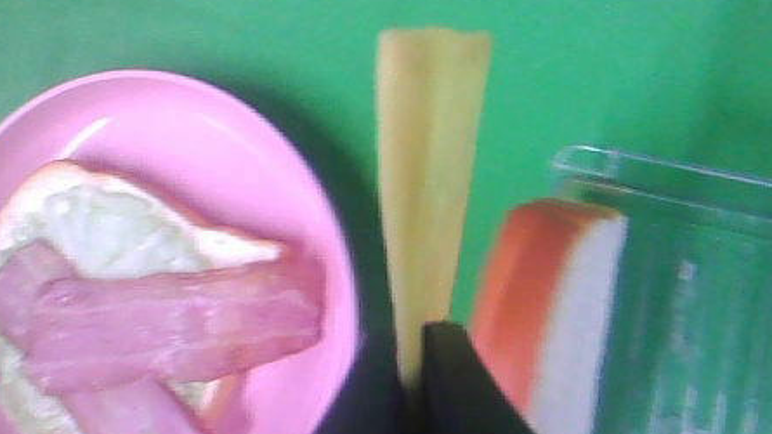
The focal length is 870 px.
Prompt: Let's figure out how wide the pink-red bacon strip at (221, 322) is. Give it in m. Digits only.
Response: 0.043

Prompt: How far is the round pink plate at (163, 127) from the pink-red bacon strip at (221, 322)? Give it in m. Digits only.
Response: 0.098

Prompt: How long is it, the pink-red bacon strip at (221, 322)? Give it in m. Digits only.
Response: 0.126

